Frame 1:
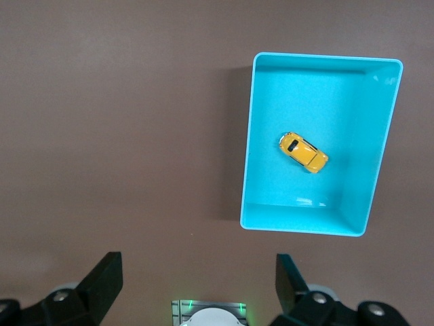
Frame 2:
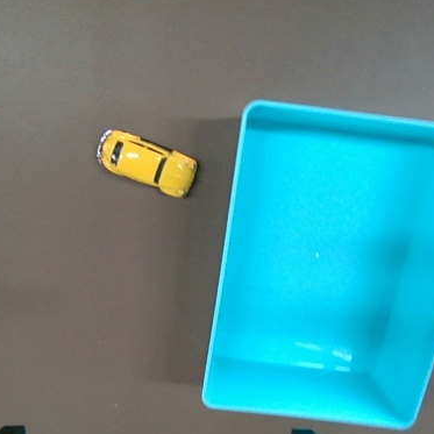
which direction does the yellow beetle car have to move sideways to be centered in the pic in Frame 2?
right
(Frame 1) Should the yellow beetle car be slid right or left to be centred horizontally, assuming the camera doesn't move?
left
